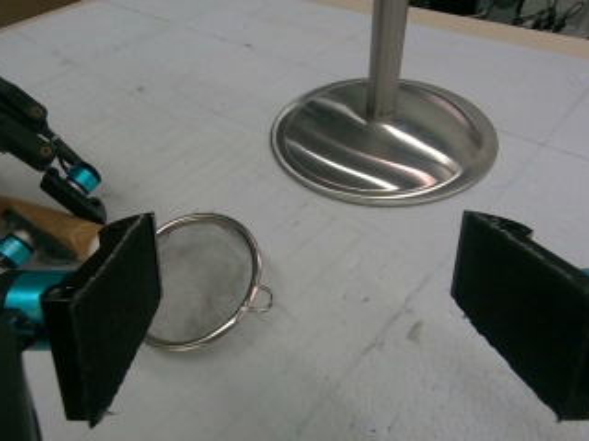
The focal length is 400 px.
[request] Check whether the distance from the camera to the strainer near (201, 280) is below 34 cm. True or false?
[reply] True.
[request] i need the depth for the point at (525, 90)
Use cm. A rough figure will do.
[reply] 30 cm.
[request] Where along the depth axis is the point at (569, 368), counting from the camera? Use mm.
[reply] 68 mm.
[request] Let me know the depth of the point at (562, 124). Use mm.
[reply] 273 mm.
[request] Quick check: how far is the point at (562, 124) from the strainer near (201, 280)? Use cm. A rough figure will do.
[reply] 25 cm.
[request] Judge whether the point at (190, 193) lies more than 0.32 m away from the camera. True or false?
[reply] False.
